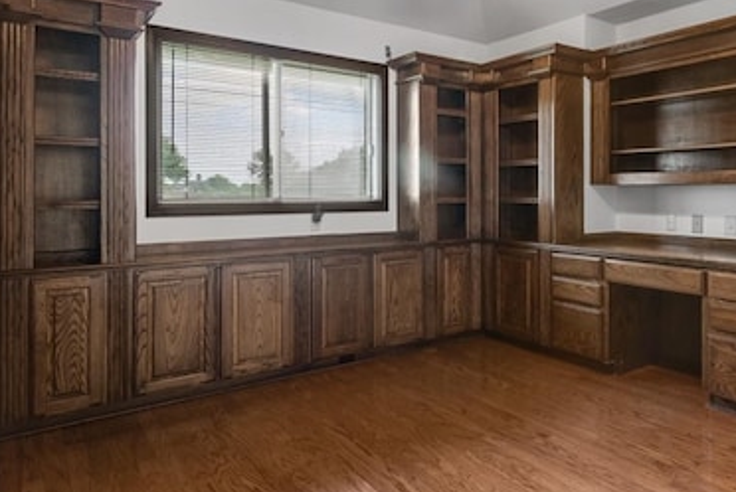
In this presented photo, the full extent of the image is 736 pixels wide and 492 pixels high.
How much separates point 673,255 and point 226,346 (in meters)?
2.83

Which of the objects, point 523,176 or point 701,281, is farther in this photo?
point 523,176

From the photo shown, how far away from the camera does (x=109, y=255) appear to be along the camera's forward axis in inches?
141

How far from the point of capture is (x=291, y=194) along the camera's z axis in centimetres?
451

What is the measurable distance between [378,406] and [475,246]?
180cm

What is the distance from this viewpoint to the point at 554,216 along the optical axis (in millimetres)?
4256

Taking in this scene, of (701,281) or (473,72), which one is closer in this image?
(701,281)

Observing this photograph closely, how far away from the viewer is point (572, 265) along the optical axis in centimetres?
406

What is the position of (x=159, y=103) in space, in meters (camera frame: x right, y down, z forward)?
(-1.32, -0.94, 3.97)

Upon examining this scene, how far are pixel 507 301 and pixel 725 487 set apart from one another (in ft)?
7.94

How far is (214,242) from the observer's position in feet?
13.7

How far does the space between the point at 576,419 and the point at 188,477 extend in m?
1.95

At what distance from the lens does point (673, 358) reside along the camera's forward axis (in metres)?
3.97

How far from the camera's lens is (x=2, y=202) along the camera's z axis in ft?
10.7

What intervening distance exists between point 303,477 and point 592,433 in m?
1.45

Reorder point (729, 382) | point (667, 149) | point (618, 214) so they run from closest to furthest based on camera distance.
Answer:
point (729, 382) < point (667, 149) < point (618, 214)

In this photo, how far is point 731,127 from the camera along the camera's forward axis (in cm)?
359

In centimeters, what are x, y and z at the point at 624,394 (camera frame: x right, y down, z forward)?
(160, 92, 350)

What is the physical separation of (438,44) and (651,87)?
6.21 ft

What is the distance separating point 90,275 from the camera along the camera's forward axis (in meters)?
3.50

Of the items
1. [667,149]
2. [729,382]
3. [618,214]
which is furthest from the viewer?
[618,214]

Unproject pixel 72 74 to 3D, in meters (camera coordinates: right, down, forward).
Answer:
(-1.61, -0.97, 3.47)
